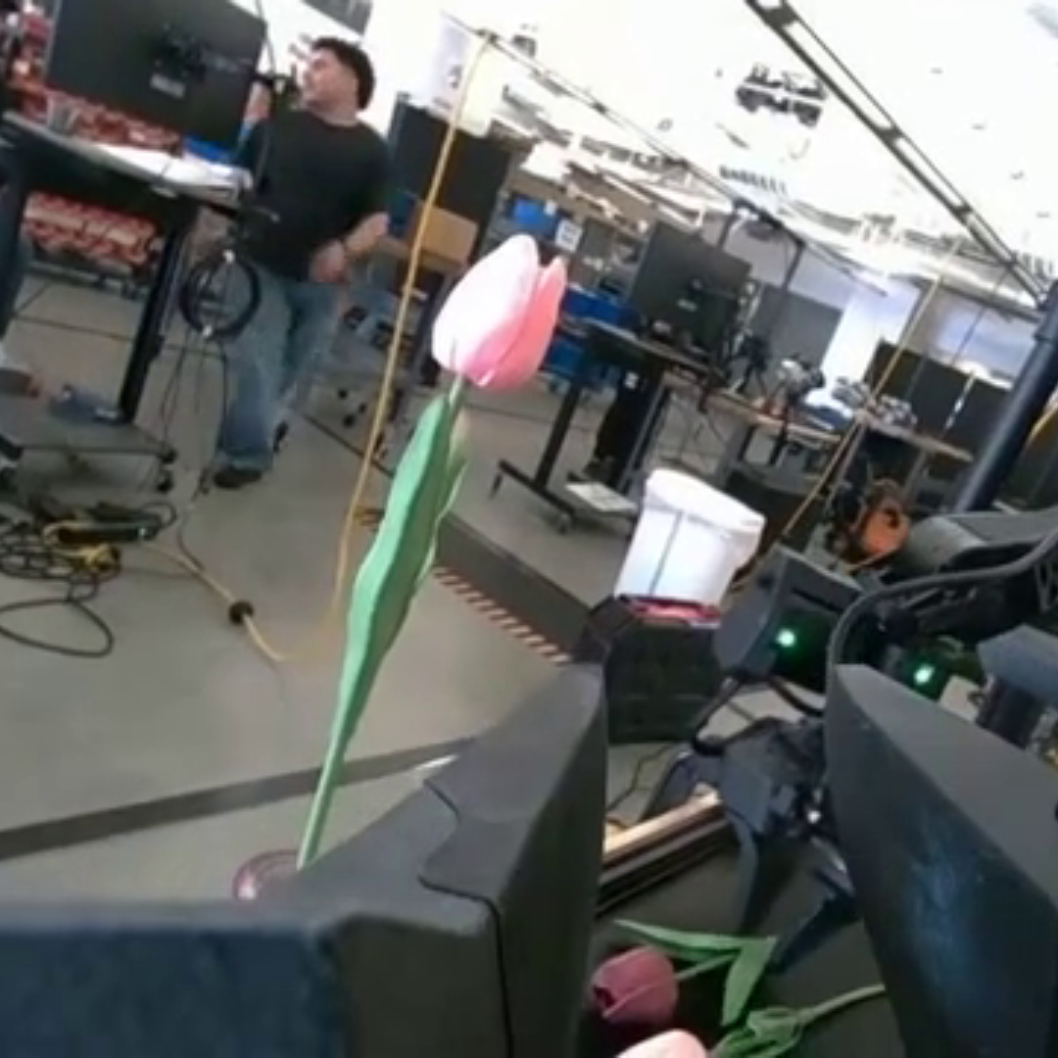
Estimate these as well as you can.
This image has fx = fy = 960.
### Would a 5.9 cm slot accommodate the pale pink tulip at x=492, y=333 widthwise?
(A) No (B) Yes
(B) Yes

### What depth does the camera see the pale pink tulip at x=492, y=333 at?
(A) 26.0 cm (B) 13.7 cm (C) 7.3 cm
(A) 26.0 cm

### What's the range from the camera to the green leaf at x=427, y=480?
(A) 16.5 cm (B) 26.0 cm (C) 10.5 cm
(B) 26.0 cm

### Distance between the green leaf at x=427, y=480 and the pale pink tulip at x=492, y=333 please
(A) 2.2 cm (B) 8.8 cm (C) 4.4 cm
(C) 4.4 cm

